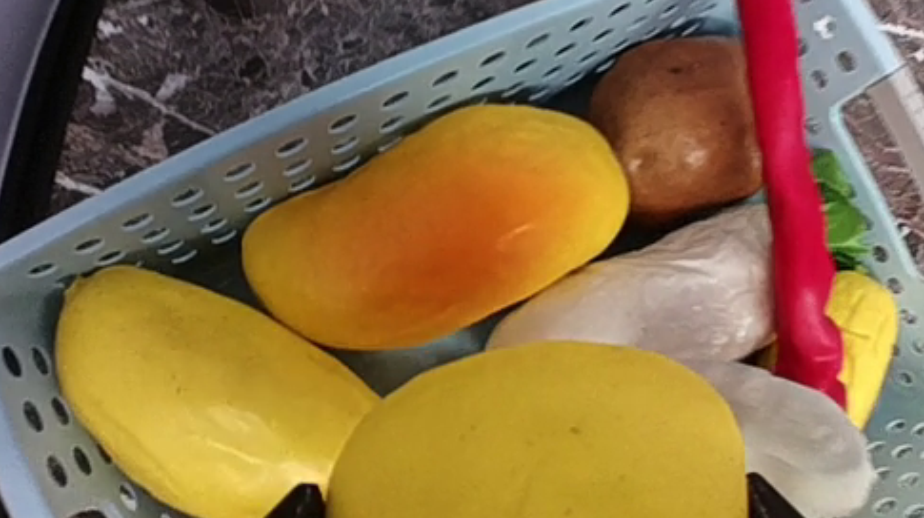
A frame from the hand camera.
Input: the orange-yellow fruit near (437, 221), width
(Unit: mm)
Output: 57 millimeters.
Input: distance camera the orange-yellow fruit near (437, 221)
(Unit: mm)
Output: 176 millimeters.
Input: How far away does the lemon near (543, 473) sit from the point where this was shot? (Unit: mm)
Output: 76 millimeters.
Input: Which is further off, the red chili near (770, 92) or the potato near (682, 120)?
Output: The potato.
Input: Now find how far the potato near (682, 120) is from the pale blue basket near (492, 50). (Unit: mm)
Output: 74 millimeters.
Input: Can u tell how long the orange-yellow fruit near (437, 221) is
(Unit: mm)
Output: 112 millimeters.
